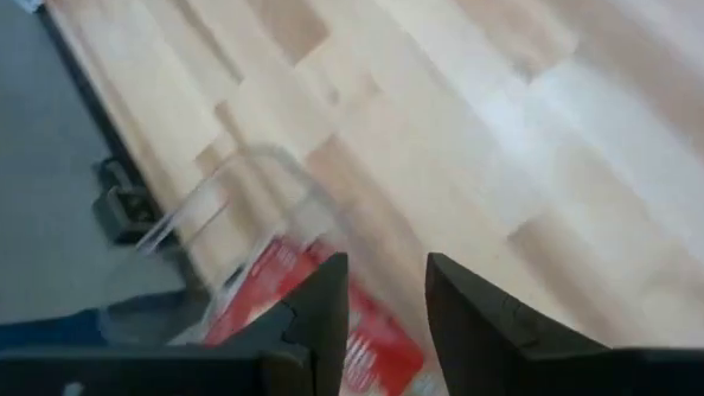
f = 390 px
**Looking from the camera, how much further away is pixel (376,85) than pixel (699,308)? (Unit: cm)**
8.1 centimeters

